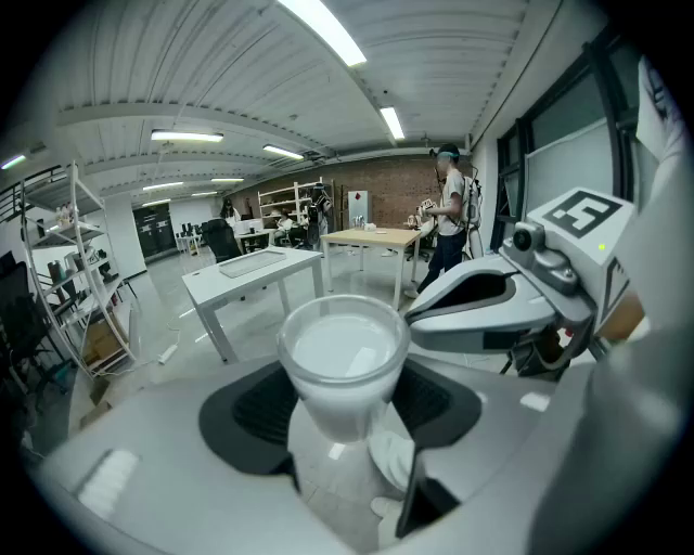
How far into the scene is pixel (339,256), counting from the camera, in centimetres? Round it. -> 350 cm
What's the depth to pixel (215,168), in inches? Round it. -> 145 in
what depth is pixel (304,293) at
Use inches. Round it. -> 82 in
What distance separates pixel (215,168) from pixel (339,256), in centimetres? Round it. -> 487 cm
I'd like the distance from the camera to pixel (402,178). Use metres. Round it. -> 3.64 m
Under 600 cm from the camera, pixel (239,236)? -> Yep
